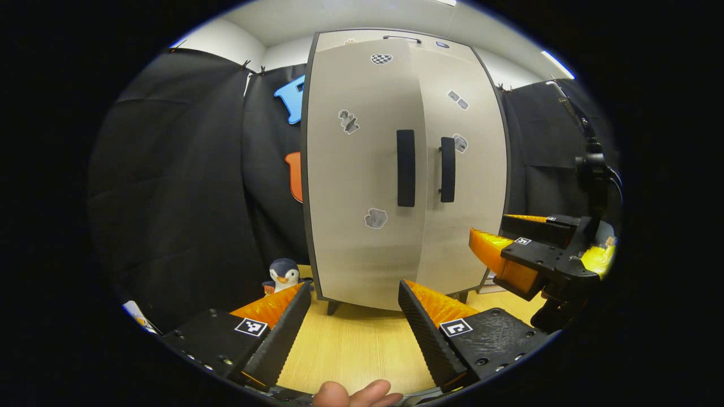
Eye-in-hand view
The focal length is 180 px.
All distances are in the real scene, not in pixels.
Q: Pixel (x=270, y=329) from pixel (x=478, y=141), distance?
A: 48.9 centimeters
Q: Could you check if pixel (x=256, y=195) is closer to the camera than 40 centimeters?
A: no
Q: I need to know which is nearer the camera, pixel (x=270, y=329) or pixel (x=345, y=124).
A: pixel (x=270, y=329)
